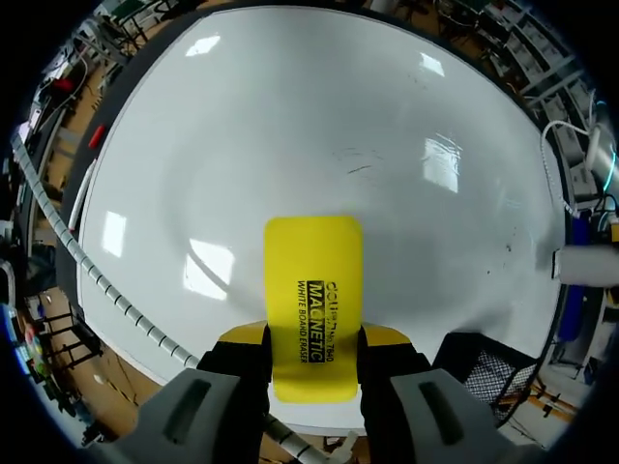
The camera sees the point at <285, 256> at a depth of 91 millimeters.
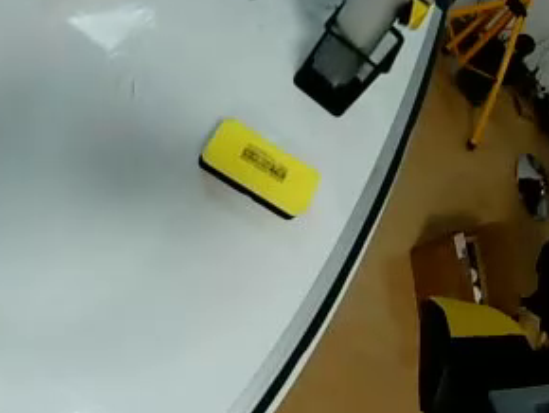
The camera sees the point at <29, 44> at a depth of 338 millimeters.
